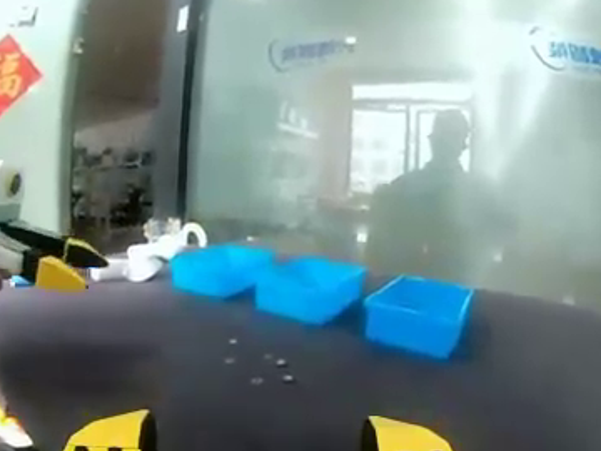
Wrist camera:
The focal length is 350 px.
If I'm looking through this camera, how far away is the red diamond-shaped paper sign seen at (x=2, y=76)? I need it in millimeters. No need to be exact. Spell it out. one thousand one hundred twenty-four millimetres
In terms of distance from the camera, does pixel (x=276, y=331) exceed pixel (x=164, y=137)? no
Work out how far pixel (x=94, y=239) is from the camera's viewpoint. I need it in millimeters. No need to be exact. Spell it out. one thousand five hundred forty-five millimetres
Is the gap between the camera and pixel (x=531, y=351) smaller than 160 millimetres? no
